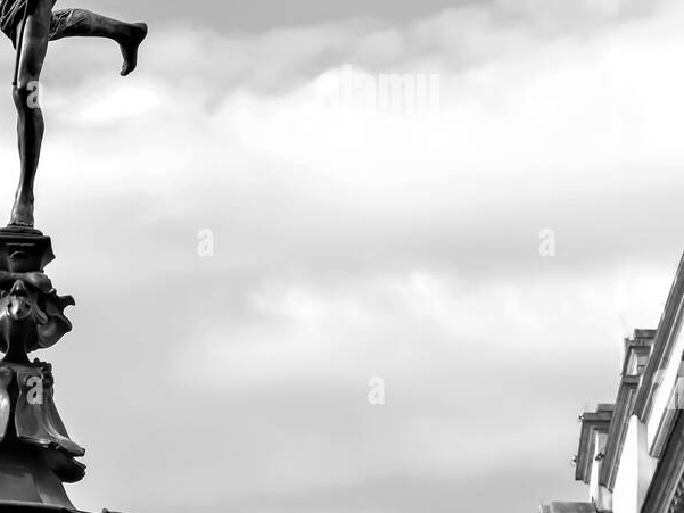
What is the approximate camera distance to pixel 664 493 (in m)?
51.0

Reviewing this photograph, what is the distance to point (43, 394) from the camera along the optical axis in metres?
12.5

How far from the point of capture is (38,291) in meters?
12.5

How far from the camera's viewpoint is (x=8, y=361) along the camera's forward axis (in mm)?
12453

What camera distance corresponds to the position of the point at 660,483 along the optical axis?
51.1 meters

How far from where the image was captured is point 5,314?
12462 millimetres

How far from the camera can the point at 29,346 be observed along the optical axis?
12.5m

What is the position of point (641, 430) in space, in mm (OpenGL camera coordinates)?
(5973, -3473, -61812)

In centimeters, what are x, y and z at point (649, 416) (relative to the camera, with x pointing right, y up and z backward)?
(598, -312, -6024)

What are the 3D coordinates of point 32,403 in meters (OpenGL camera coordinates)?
(-1.24, -0.59, -12.39)

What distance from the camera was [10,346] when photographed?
12.5 m

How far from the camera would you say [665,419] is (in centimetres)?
5423
